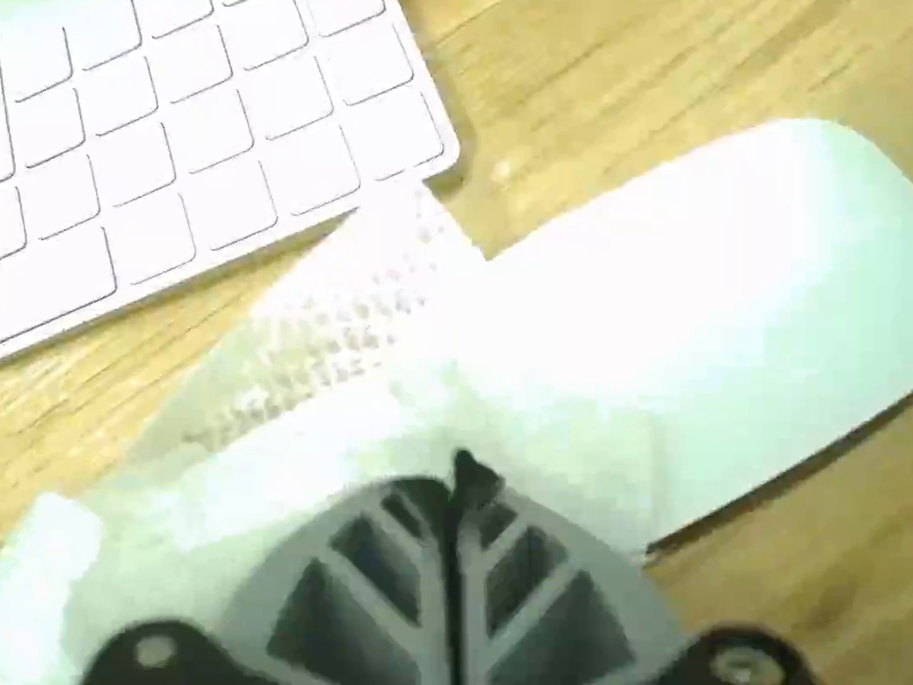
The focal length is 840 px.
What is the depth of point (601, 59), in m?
0.19
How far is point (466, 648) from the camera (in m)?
0.09
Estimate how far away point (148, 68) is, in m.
0.19
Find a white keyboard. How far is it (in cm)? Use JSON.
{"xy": [183, 71], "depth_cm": 18.9}
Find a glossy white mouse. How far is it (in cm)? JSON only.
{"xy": [770, 286], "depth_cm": 15.0}
